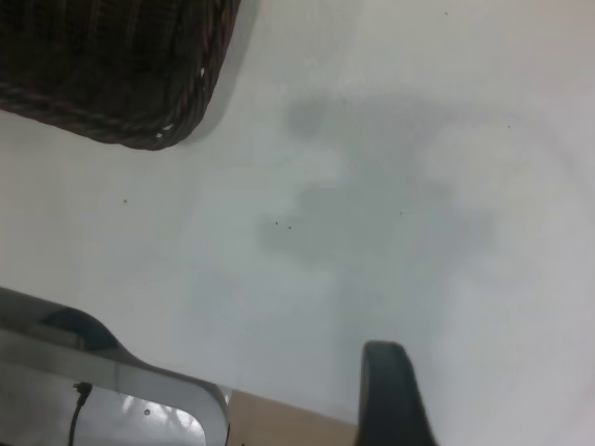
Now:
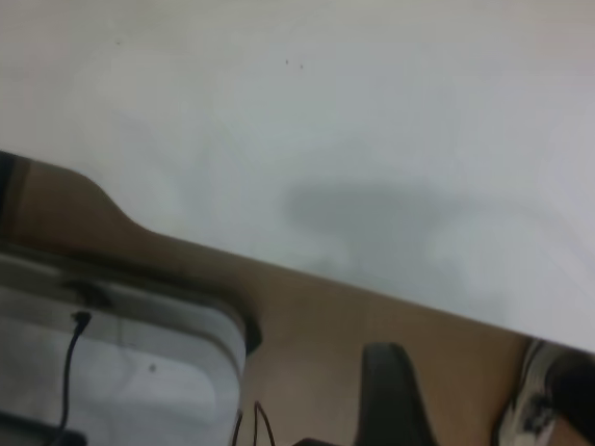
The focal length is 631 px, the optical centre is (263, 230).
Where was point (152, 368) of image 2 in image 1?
[147, 411]
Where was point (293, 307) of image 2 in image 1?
hidden
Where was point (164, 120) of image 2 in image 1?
[165, 270]
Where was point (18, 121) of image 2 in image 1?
[34, 268]
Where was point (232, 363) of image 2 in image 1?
[221, 406]
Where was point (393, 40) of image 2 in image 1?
[372, 208]
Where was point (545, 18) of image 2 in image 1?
[509, 194]
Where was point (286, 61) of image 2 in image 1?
[276, 223]
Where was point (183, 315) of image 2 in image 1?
hidden
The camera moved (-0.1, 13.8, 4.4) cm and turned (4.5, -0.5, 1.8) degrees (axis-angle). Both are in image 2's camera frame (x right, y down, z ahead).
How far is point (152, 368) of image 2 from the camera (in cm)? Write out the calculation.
Match in image 1: (147, 411)
Lens distortion: small
Without the rotation = (147, 411) rotated by (-4.5, 0.5, -1.8) degrees = (156, 469)
Shift in y = 469 - 368 = 101 px
Pixels from centre = 469 - 230 = 239 px
Depth = (focal length * move down - pixels from centre * move ahead) / shift = (631 * 13.8 - 239 * 4.4) / 101 = (8707.8 - 1051.6) / 101 = 7656.2 / 101 = 75.8 cm
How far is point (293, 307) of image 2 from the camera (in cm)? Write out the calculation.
Match in image 1: hidden, so can't triangulate
Estimated depth: about 126.4 cm
